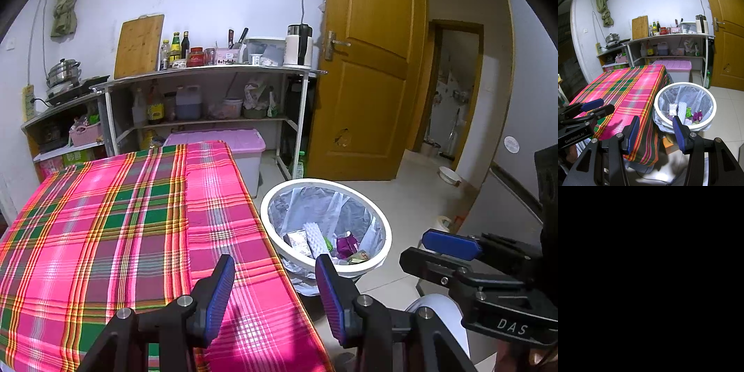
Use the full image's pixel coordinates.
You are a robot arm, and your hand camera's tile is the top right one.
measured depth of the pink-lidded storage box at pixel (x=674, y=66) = 102 cm
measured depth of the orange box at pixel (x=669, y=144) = 43 cm
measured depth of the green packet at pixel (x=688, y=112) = 36 cm
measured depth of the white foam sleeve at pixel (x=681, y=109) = 35 cm
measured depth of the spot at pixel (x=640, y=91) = 37 cm
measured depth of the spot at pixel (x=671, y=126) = 25 cm
